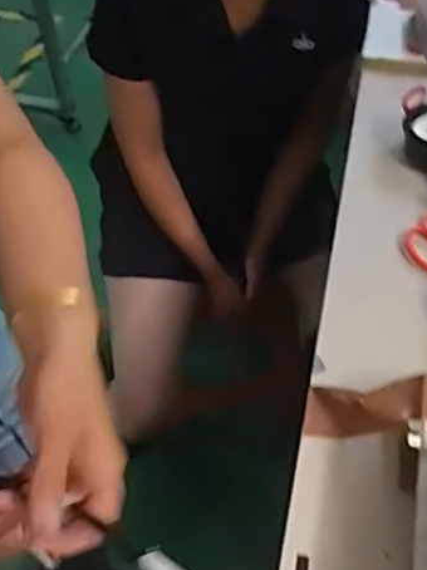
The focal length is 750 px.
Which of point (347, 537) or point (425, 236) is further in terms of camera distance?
point (425, 236)

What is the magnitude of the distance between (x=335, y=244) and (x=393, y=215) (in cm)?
6.9

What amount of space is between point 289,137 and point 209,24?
9.25 inches

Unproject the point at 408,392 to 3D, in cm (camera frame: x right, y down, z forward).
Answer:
(15.6, 8.6, 59.6)

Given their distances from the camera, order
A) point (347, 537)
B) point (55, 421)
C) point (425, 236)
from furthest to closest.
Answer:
point (425, 236)
point (347, 537)
point (55, 421)

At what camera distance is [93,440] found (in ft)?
1.445

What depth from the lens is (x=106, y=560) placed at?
1390 millimetres

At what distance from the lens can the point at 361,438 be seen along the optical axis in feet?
2.034

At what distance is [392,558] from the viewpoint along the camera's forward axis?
0.563 m

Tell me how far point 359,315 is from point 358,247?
0.084 metres

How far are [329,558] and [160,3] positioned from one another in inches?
31.88

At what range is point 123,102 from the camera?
1126 millimetres

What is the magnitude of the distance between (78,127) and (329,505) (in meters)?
2.035

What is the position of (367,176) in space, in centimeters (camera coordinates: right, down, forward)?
(16.6, -11.6, 81.0)

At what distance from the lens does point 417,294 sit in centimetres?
72.2

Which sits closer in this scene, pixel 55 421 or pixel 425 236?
pixel 55 421

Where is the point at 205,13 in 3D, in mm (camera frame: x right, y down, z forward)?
(-11, -388, 1089)

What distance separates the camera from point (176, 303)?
4.249 ft

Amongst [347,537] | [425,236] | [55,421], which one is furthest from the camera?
[425,236]

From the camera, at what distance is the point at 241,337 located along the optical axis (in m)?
1.340

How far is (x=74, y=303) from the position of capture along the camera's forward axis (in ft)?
1.665

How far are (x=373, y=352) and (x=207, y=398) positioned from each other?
75.7 cm
